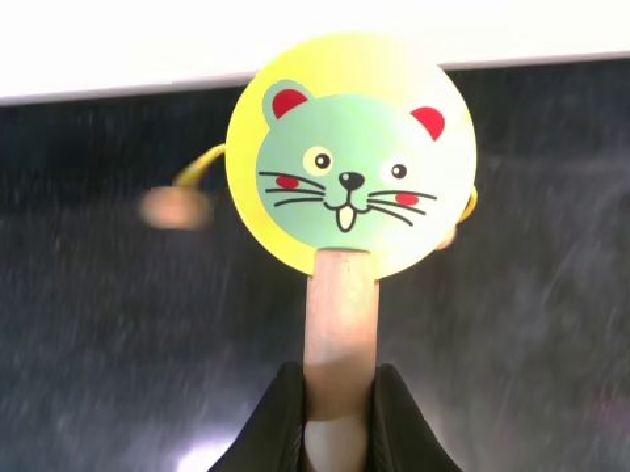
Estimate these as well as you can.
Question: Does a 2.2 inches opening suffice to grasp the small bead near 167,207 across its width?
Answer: yes

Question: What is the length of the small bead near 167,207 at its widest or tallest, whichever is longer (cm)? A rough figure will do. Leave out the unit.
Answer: 4

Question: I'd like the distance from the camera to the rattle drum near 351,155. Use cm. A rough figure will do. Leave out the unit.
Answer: 8

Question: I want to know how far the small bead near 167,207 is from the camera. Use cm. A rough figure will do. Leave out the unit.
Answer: 25

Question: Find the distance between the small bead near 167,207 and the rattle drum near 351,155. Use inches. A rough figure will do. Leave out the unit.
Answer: 8

